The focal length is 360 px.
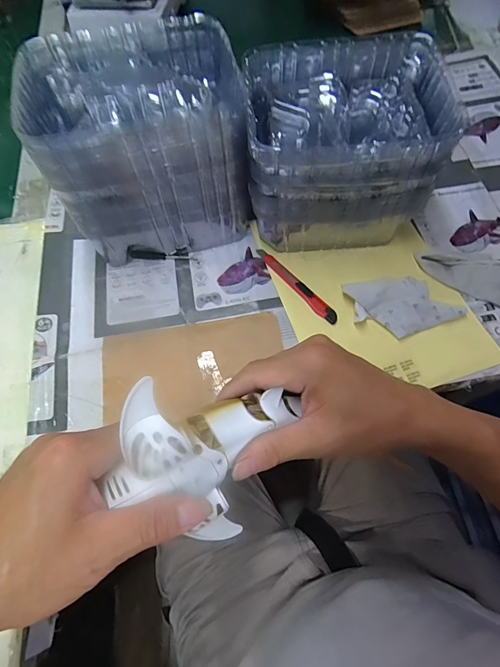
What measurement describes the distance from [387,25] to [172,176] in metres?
0.65

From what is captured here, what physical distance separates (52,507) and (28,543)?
1.8cm

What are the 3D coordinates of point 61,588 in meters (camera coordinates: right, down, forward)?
(-0.094, 0.128, 0.179)

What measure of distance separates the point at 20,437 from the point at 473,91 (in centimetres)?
82.5

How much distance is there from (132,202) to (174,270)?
10.9cm

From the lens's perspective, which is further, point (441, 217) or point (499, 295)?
point (441, 217)

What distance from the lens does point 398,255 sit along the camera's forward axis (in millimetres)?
467

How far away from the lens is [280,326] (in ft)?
1.41

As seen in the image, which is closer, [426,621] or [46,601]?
[46,601]

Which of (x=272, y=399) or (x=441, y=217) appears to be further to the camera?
(x=441, y=217)

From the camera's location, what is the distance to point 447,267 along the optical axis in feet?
1.45

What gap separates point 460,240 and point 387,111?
19.8cm

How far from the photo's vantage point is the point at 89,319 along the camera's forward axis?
1.441 ft

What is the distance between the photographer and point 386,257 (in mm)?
467

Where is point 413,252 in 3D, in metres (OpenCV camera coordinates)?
(0.213, -0.105, 0.465)

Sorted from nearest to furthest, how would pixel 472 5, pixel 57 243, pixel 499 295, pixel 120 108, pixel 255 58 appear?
pixel 120 108 → pixel 255 58 → pixel 499 295 → pixel 57 243 → pixel 472 5

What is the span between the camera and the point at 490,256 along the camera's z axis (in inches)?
18.19

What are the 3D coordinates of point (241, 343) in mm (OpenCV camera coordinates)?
(-10, 12, 422)

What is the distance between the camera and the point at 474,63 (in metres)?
0.63

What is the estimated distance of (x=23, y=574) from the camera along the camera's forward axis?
17.3 cm

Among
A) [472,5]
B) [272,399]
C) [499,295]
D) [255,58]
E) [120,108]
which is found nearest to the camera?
[272,399]

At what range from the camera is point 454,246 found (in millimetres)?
469

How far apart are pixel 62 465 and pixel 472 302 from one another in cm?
45.7
